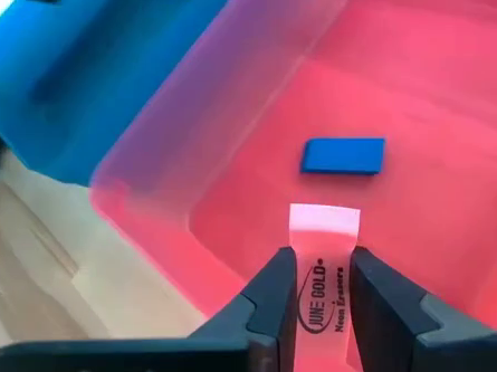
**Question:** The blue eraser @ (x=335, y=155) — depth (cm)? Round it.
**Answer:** 21 centimetres

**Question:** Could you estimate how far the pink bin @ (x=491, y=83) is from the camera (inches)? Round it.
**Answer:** 8 inches

